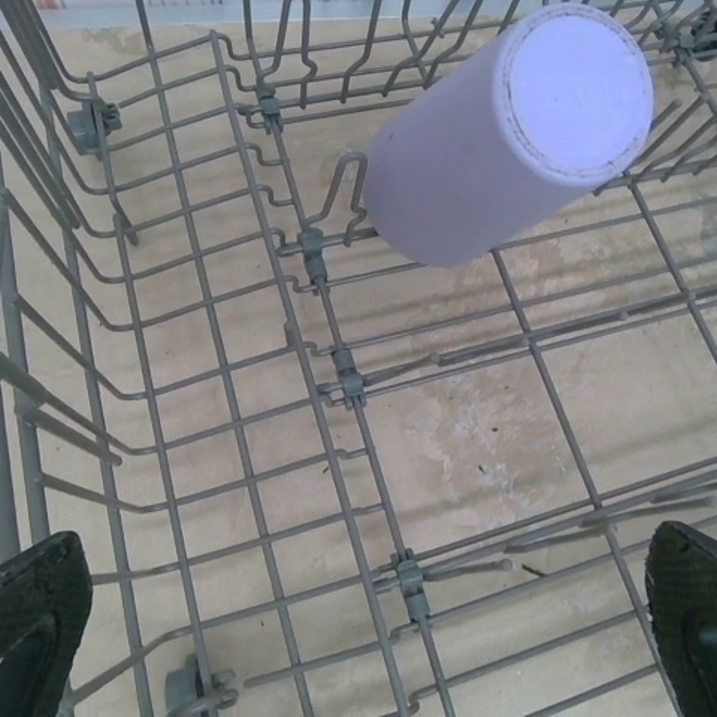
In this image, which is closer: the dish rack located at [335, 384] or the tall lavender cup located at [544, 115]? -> The tall lavender cup
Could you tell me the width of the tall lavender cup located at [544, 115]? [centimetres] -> 6.3 centimetres
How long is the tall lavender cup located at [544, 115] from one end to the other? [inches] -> 5.5 inches
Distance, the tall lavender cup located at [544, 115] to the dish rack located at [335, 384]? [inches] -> 6.6 inches
